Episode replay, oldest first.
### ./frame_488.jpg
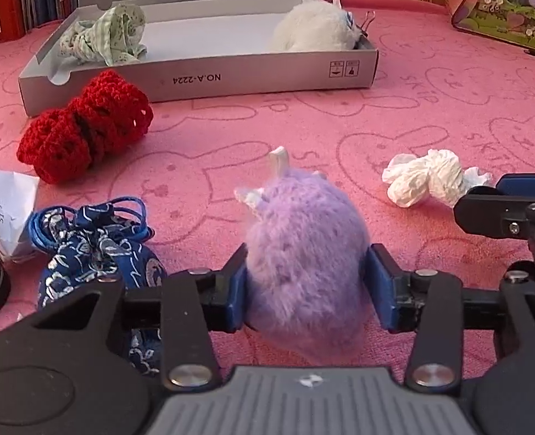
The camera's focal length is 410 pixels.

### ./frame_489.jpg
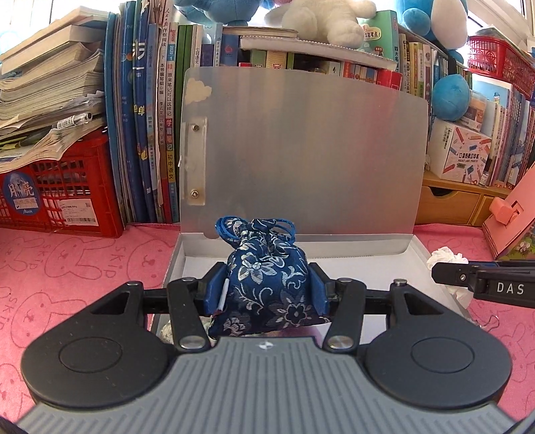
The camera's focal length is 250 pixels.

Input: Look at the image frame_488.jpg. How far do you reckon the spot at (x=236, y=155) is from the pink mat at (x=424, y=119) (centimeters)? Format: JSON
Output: {"value_cm": 15.6}
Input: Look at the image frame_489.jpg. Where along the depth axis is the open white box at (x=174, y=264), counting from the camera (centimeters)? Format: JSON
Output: {"value_cm": 23.6}
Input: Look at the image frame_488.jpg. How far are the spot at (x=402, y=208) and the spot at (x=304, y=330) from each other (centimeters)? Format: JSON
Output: {"value_cm": 13.2}
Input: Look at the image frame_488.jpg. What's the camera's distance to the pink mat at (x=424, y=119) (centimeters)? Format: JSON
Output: {"value_cm": 30.5}
